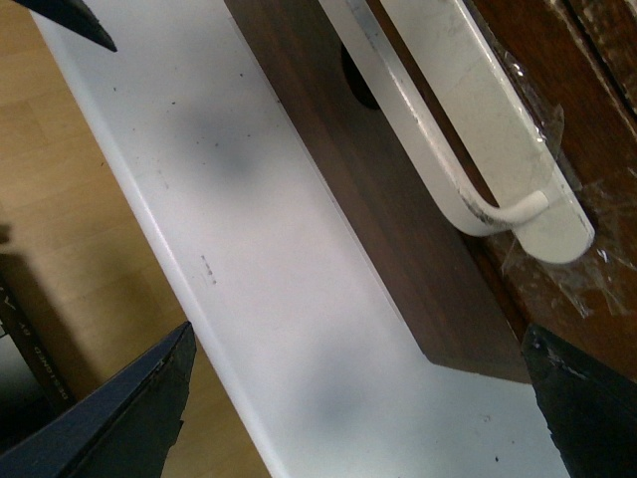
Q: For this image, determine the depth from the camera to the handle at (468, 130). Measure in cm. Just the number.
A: 15.0
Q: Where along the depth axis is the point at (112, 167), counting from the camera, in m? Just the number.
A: 0.267
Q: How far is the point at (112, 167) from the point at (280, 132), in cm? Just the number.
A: 11.8
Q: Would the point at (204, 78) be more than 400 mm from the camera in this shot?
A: No
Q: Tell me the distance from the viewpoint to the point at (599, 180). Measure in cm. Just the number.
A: 12.2
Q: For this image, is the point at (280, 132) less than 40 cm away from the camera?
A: Yes
